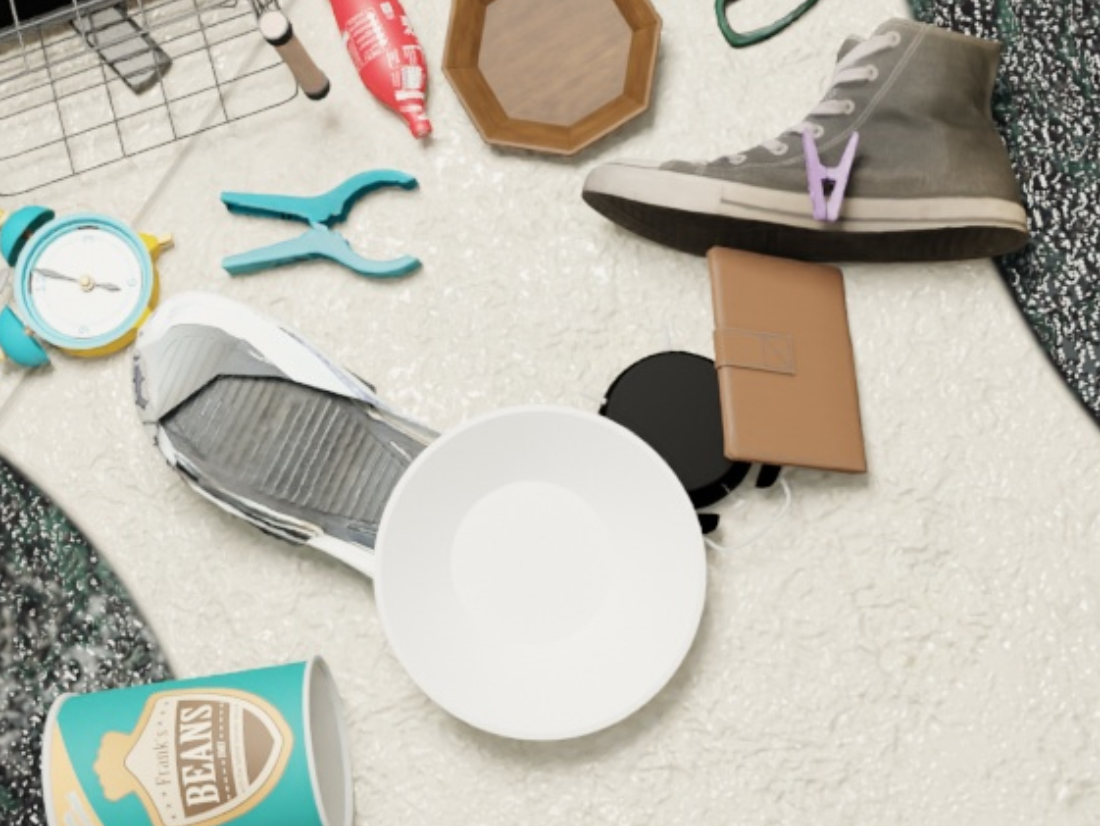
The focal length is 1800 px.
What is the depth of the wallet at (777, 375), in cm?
97.5
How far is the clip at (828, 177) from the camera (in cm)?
93.4
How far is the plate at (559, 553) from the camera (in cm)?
96.3
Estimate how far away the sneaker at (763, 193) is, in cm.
99.2
